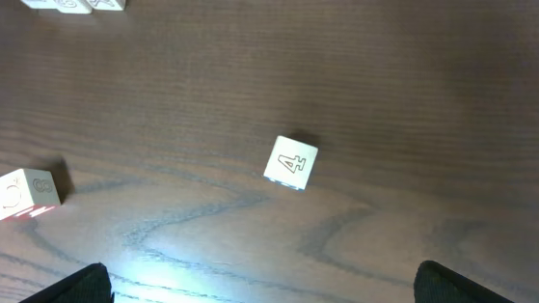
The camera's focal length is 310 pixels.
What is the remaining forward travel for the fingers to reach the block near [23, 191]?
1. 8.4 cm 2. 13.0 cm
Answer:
2
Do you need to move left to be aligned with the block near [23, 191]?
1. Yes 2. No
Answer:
1
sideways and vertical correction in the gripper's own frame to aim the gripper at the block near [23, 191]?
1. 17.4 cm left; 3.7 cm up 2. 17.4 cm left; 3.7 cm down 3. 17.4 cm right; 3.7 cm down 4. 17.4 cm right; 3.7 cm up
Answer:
2
